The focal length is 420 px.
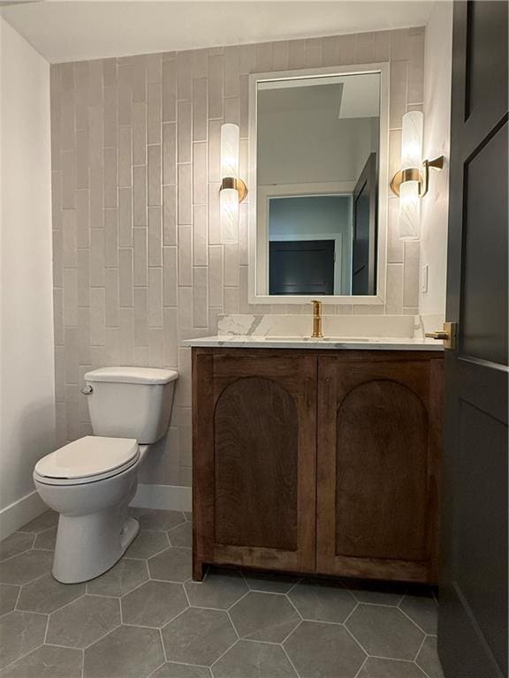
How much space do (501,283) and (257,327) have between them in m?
1.30

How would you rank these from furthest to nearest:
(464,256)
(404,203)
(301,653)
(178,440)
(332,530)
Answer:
(178,440) → (404,203) → (332,530) → (301,653) → (464,256)

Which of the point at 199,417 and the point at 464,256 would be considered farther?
the point at 199,417

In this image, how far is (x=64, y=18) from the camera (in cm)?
189

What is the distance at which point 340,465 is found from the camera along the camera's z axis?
1468mm

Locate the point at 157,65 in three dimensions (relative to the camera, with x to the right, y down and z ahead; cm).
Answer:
(-48, -136, 209)

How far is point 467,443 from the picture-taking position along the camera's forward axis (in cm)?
103

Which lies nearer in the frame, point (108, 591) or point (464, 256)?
point (464, 256)

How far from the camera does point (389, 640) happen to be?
1.30m

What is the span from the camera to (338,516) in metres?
1.47

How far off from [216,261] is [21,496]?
1477 mm

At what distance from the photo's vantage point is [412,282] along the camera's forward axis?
195 centimetres

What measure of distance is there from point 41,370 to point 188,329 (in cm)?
80

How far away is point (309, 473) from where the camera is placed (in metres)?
1.48

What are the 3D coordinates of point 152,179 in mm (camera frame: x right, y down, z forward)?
(-515, -804, 2119)

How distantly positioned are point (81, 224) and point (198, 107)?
839mm

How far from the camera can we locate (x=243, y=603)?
147 centimetres

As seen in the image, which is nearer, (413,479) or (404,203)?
(413,479)

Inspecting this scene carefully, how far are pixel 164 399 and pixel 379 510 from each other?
1.08m

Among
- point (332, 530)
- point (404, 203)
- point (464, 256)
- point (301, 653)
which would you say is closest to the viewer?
point (464, 256)

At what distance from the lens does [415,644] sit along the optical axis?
4.23ft

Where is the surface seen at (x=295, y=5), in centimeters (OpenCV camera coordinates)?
(17, -142, 179)

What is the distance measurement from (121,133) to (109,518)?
1.82 metres
